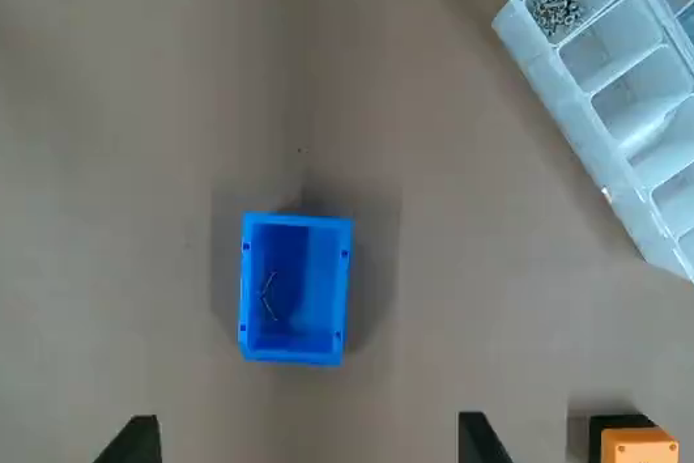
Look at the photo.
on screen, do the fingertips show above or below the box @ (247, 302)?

below

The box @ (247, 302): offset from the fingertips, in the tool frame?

9.2 centimeters to the left, 5.7 centimeters down, 37.6 centimeters forward

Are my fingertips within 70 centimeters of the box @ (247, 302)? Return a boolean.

true

